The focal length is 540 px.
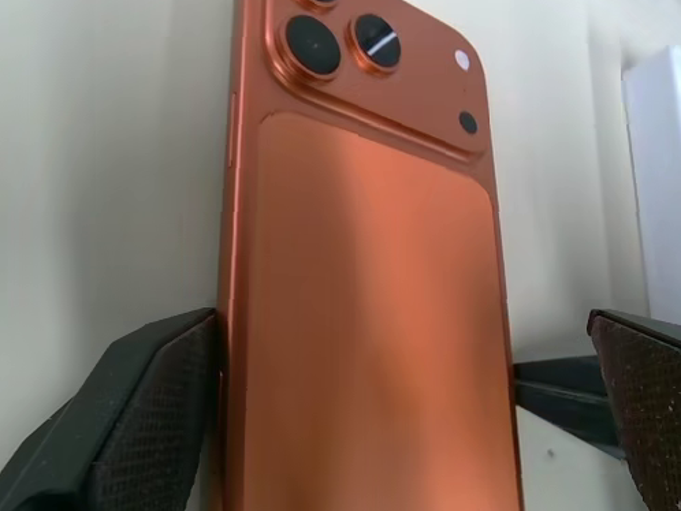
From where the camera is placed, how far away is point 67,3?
0.358 feet

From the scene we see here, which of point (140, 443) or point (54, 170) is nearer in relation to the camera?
point (140, 443)

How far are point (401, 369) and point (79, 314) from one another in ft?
0.198

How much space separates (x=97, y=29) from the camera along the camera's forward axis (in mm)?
111

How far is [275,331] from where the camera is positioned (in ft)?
0.302

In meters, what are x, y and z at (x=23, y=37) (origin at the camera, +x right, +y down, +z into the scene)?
(-0.059, -0.041, 0.103)

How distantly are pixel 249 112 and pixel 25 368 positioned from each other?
0.192ft

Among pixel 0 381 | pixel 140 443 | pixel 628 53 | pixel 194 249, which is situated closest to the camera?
pixel 140 443

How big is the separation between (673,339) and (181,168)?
9.5 cm

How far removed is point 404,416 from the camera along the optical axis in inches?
4.09

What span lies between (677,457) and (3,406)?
3.97 inches

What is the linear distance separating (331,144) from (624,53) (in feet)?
0.626

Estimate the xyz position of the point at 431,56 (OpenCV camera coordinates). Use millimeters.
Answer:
(23, -50, 137)

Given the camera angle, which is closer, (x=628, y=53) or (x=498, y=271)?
(x=498, y=271)

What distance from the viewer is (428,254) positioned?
0.119 m

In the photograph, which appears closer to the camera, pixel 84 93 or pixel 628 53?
pixel 84 93

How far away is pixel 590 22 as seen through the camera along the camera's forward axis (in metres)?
0.228

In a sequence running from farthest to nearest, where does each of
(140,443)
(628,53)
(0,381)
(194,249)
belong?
(628,53) > (194,249) > (0,381) > (140,443)

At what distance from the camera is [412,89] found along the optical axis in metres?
0.129

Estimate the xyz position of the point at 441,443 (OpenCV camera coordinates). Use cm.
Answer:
(2.1, 3.9, 10.8)

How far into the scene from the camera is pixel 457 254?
125 mm

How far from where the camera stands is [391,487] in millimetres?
98
